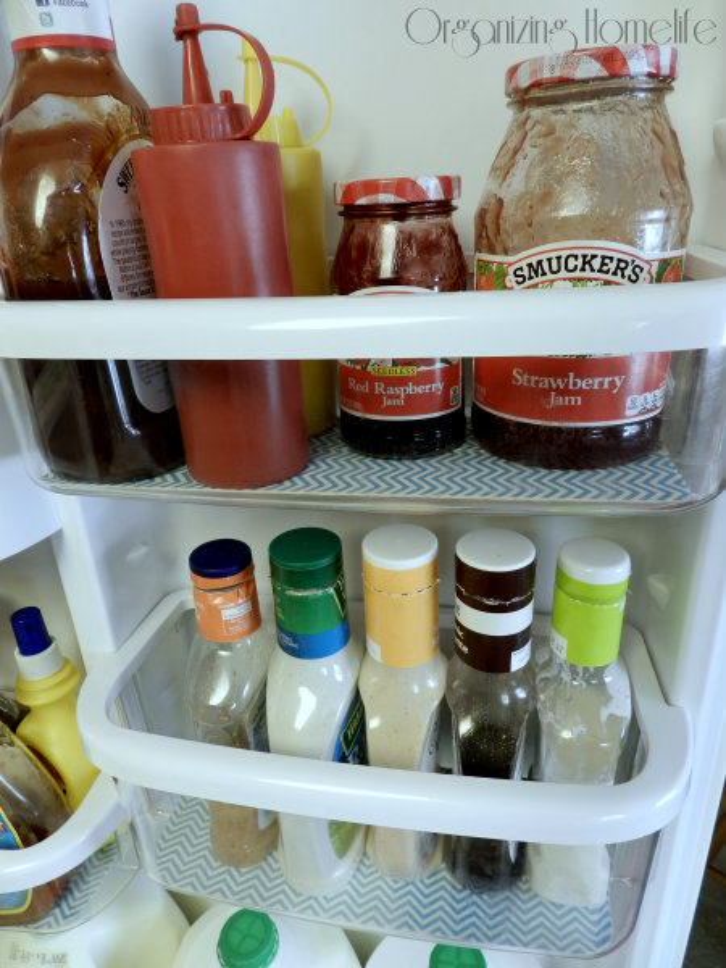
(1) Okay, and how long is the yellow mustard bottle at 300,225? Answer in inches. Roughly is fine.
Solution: 8
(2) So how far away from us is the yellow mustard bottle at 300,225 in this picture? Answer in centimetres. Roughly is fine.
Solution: 47
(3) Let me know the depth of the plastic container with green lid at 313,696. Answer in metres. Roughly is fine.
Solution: 0.51
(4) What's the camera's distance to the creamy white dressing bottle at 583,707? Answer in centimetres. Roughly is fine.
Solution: 50
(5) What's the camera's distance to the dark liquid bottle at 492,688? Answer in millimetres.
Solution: 510
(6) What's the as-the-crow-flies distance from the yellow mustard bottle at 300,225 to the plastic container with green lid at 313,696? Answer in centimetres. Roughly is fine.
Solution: 25
